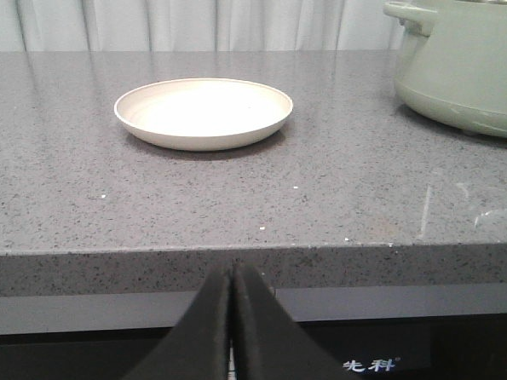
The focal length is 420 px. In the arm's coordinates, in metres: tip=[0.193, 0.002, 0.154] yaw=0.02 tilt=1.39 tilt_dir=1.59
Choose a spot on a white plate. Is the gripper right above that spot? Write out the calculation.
White plate: at (191, 114)
Going straight down, the gripper lands: below the picture
Gap right in the picture ≈ -0.038 m
Gap up in the picture ≈ 0.388 m
Picture right, in the arm's axes = (cos(yaw), sin(yaw)) = (cos(0.02), sin(0.02)) = (1.000, 0.020)
Picture up, in the arm's axes = (-sin(yaw), cos(yaw)) = (-0.020, 1.000)
Move = gap right × picture right + gap up × picture up = -0.038 × (1.000, 0.020) + 0.388 × (-0.020, 1.000) = (-0.046, 0.387) m
Target = tip + move = (0.193, 0.002) + (-0.046, 0.387) = (0.147, 0.389) m
Length of the move = √((-0.046)² + 0.387²) = 0.390 m
Lined up (within 0.02 m)? 0.390 ≥ 0.02, so no
